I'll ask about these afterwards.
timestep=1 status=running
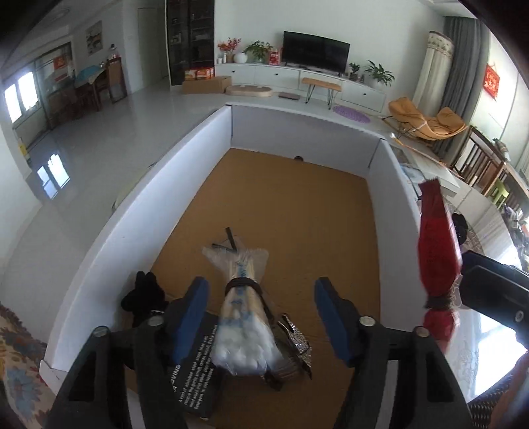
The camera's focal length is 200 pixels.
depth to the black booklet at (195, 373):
14 cm
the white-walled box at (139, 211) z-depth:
18 cm
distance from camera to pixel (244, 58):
208 cm
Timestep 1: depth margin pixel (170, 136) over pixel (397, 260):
138 cm
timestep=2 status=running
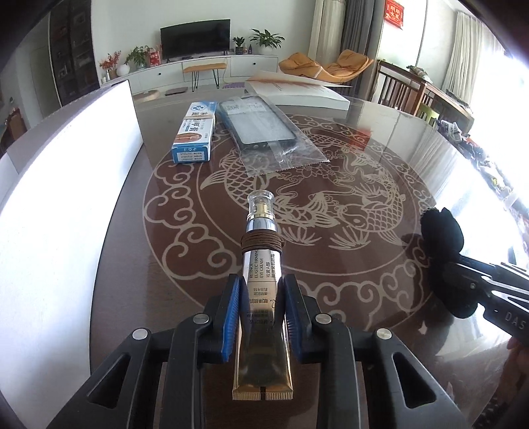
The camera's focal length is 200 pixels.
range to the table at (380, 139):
30 cm
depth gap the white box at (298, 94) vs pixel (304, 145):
10 cm
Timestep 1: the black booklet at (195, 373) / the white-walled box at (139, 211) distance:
16 cm
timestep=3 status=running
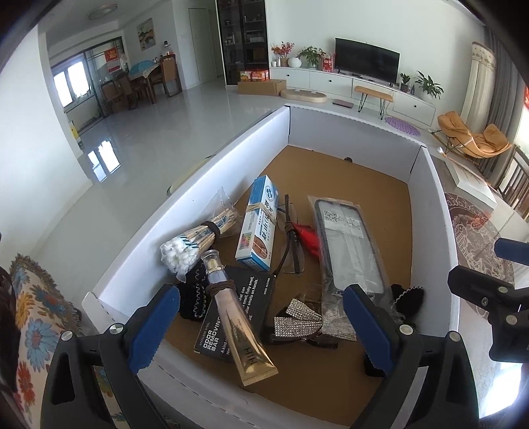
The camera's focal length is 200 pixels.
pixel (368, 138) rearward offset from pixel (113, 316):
20 cm
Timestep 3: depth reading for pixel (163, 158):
163 cm
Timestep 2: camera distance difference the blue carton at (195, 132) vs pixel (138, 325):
10 cm
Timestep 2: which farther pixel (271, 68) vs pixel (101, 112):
Pixel (271, 68)
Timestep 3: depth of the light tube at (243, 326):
16 cm
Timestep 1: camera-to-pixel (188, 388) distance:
13 cm
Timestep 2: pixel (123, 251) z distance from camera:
14 cm
